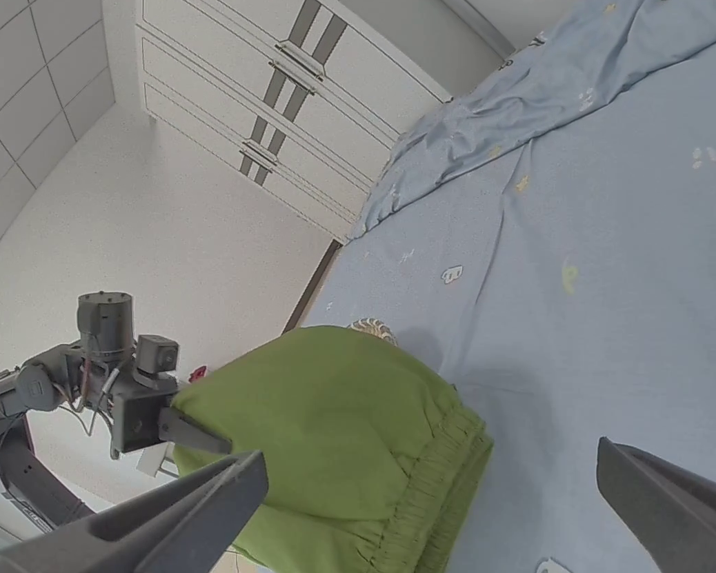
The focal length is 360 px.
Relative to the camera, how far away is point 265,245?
3.549m

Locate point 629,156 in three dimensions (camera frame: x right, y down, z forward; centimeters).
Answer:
(32.1, -15.8, 33.7)

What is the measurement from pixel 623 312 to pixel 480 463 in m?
0.184

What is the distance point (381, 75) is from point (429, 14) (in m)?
0.366

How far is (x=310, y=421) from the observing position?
0.892ft

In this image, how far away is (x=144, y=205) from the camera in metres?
3.216

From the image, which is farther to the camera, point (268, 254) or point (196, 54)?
point (268, 254)

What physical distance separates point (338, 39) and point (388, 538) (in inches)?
57.65

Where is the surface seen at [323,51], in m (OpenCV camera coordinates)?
(-0.161, -0.912, 1.256)

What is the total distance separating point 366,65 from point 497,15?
661 mm

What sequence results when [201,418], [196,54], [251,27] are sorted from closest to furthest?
[201,418] → [251,27] → [196,54]

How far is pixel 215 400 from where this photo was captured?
0.964 ft

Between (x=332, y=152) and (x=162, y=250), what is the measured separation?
7.444 ft

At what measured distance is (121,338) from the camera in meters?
0.330

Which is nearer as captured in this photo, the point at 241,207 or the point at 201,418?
the point at 201,418

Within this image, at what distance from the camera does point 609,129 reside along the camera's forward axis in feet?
1.289

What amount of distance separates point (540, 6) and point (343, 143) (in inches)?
43.03

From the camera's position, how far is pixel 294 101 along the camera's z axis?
1.578 metres

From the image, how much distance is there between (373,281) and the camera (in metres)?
0.887

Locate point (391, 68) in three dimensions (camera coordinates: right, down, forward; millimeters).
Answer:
(102, -811, 1205)

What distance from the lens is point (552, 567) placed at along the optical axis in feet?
0.649

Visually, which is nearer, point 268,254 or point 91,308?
point 91,308

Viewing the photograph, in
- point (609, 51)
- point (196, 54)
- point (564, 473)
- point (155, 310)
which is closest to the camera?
point (564, 473)
